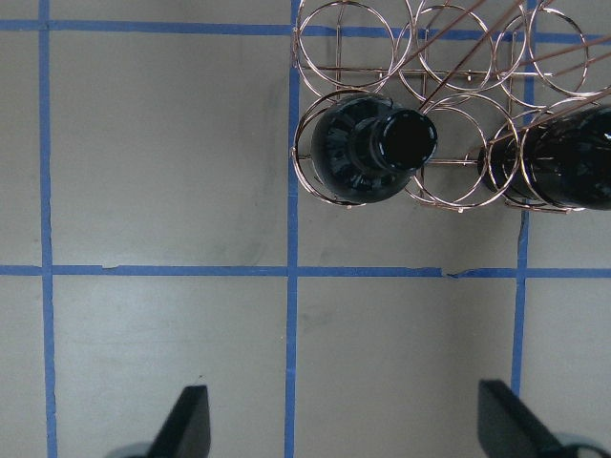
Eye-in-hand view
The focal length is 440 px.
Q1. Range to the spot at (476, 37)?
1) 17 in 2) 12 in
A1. 1

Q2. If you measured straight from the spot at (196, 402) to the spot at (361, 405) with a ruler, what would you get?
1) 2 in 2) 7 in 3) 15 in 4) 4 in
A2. 3

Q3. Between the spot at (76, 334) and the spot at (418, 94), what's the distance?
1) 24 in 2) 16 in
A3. 2

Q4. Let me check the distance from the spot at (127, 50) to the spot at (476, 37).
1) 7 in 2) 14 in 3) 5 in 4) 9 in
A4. 2

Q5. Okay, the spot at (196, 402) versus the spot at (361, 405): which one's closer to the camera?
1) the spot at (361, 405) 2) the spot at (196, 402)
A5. 2

